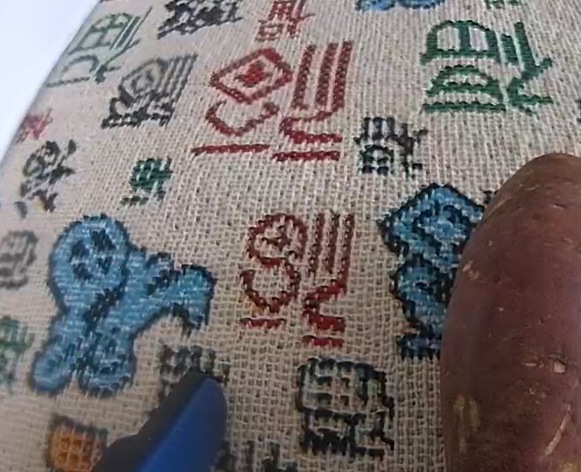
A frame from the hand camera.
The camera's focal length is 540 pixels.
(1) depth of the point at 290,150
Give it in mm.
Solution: Looks like 164 millimetres.
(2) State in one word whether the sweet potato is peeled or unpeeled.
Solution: Unpeeled
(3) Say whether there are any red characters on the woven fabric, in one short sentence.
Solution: Yes, there are red characters on the fabric.
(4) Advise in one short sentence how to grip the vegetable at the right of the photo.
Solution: Grip it firmly but gently around its middle so the skin isn't bruised.
